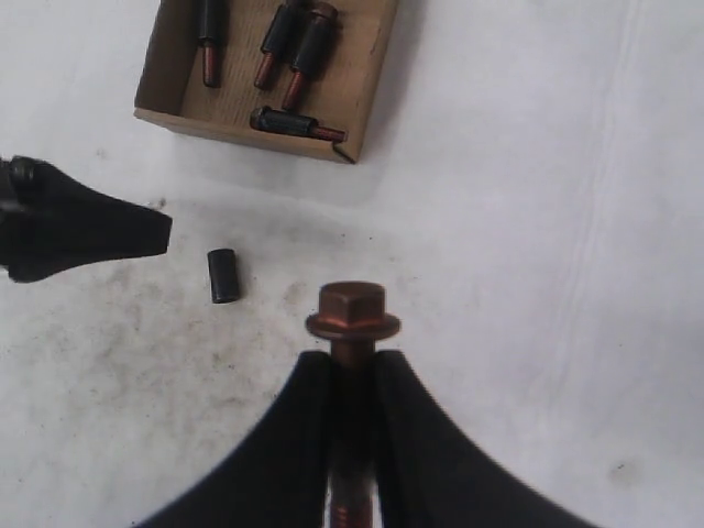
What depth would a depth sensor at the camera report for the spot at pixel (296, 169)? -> 36.7 cm.
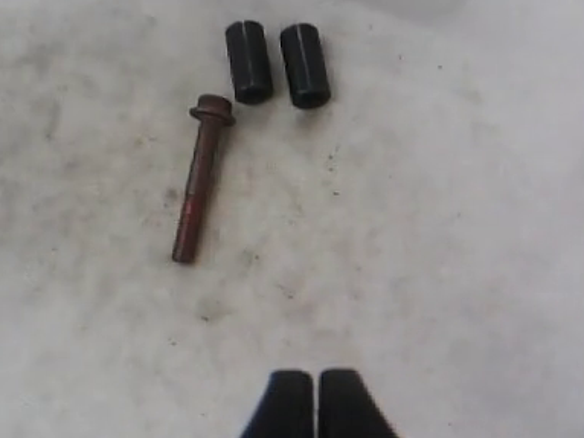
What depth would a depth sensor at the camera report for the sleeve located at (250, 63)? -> 32.8 cm.
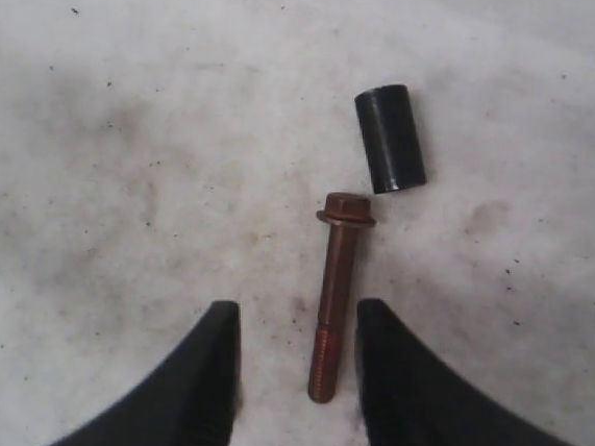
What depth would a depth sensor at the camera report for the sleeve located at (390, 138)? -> 16.2 cm.
